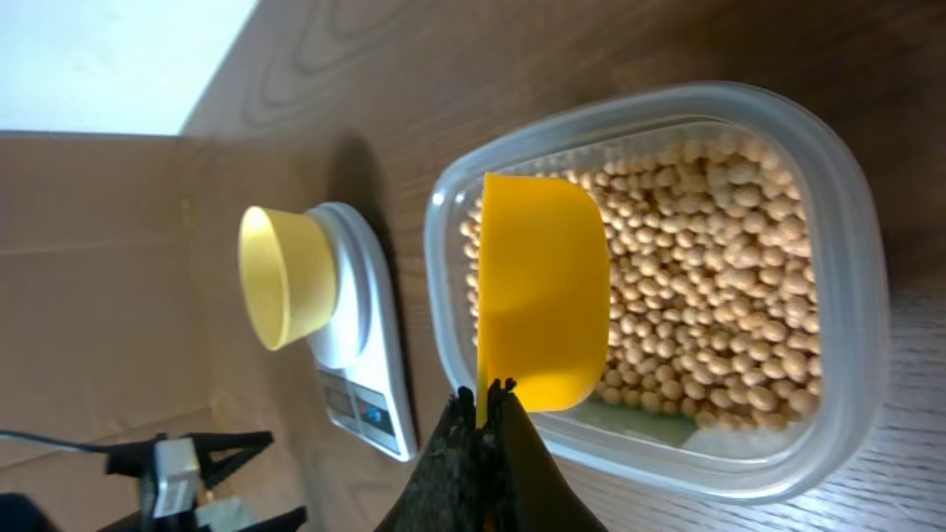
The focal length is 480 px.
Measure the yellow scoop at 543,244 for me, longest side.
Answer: It's about 57 mm long.
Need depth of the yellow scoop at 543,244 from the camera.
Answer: Roughly 115 mm.
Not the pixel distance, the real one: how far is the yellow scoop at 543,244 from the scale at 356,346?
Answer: Just about 308 mm.
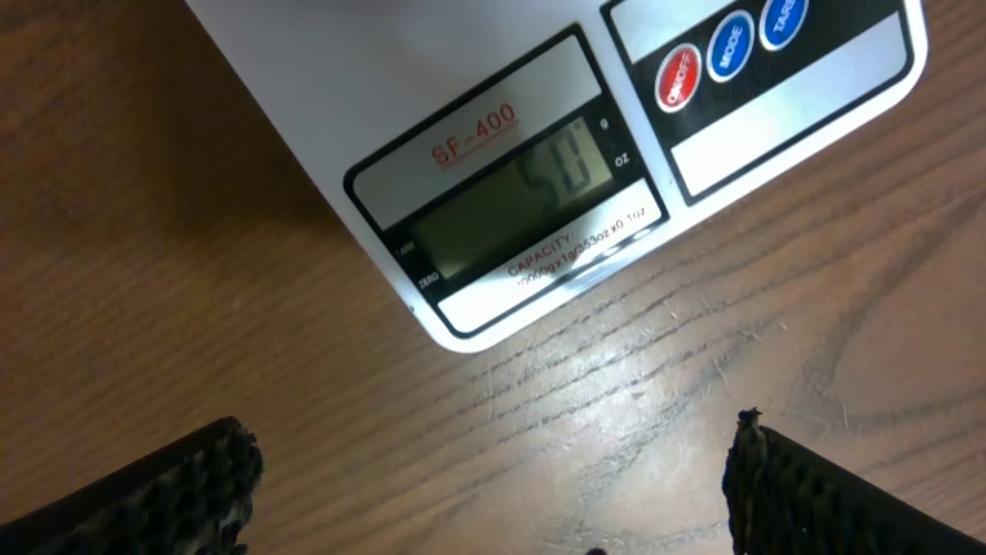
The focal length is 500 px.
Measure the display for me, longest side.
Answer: It's about 51 mm long.
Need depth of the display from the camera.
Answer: Roughly 130 mm.
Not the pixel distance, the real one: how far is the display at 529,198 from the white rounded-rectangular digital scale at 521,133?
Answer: Just about 17 mm.
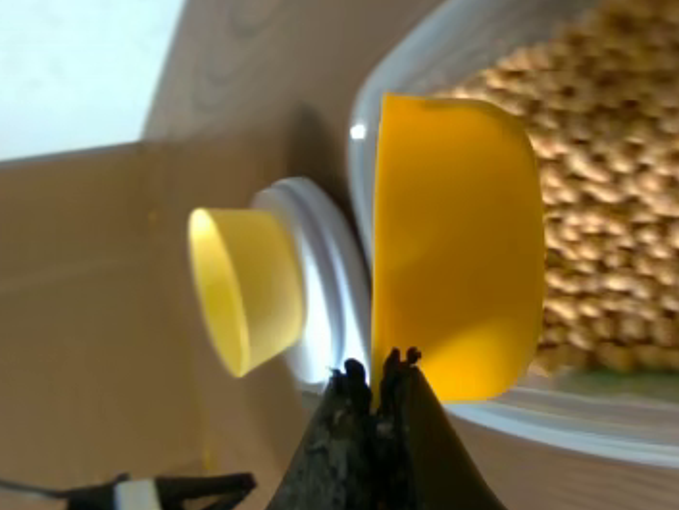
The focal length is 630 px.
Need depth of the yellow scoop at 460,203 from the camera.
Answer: Roughly 109 mm.
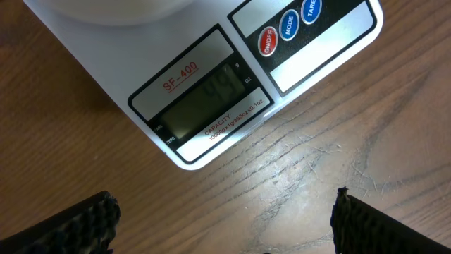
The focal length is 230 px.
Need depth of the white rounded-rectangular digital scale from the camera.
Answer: Roughly 130 mm.
